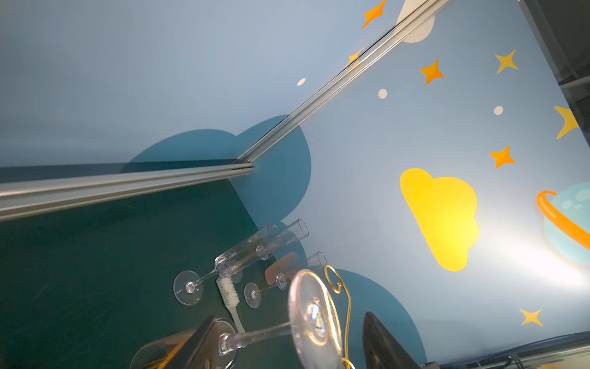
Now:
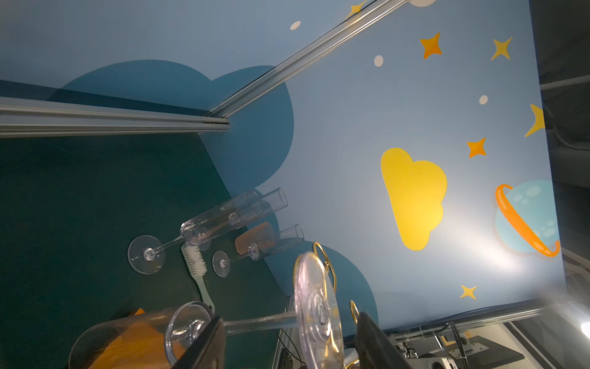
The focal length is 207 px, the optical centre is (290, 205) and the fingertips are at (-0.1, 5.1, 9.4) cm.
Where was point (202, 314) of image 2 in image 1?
[228, 329]
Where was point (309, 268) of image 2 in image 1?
[300, 282]
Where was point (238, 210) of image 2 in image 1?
[264, 242]
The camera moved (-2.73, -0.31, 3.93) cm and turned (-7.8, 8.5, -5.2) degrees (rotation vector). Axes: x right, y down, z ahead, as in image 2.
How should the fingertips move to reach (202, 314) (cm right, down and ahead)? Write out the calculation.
Match in image 1: (228, 329)
Lens distortion: small, but non-square pixels can throw off triangulation
Depth by eye ~ 17.1 cm
Right of the camera ~ -7.3 cm
Down from the camera ~ 8.3 cm
From the fingertips = (right, down, depth) - fingertips = (-7.3, 8.3, 17.1) - (-0.1, 5.1, 9.4) = (-7.2, 3.2, 7.7) cm
Between the fingers? no
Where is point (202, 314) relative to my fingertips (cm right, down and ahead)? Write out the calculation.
Match in image 1: (228, 329)
Lens distortion: small, but non-square pixels can throw off triangulation
Depth by eye ~ 17.0 cm
Right of the camera ~ -7.3 cm
Down from the camera ~ 8.3 cm
From the fingertips = (right, down, depth) - fingertips = (-7.3, 8.3, 17.0) - (-0.1, 5.1, 9.4) = (-7.2, 3.2, 7.6) cm
Between the fingers? no
